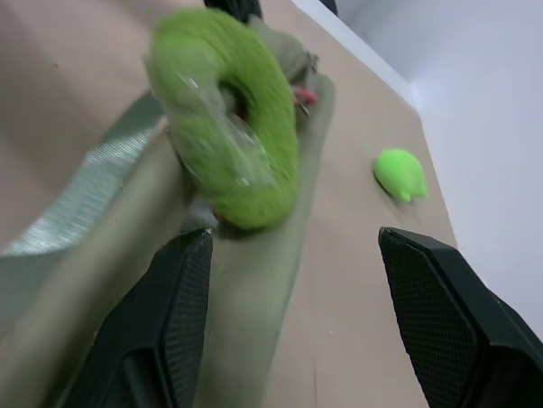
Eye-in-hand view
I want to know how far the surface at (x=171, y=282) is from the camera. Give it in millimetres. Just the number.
69
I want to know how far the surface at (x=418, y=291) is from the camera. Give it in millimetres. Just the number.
80
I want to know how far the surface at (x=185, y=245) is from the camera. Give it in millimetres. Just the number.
84
